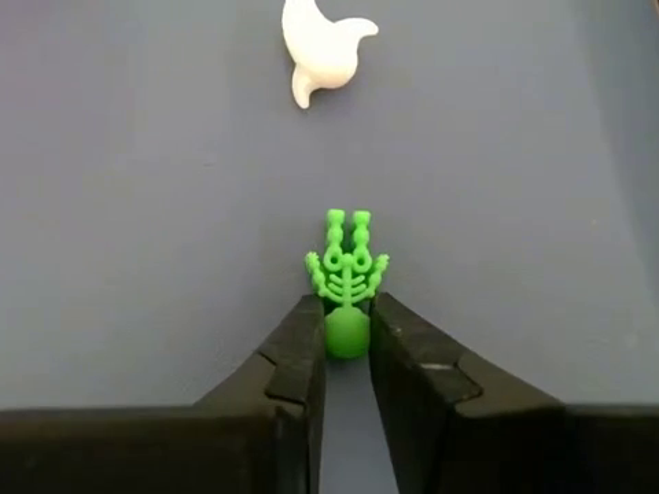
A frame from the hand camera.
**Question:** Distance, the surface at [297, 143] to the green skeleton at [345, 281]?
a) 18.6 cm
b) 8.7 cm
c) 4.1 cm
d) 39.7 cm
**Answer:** c

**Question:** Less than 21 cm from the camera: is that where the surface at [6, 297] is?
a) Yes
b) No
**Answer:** a

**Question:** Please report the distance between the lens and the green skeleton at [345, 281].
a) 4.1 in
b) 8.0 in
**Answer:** a

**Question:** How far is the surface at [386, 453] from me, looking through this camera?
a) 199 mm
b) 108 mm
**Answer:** b

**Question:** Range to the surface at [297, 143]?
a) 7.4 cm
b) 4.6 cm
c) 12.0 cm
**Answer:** c

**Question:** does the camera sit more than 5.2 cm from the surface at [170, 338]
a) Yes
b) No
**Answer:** a

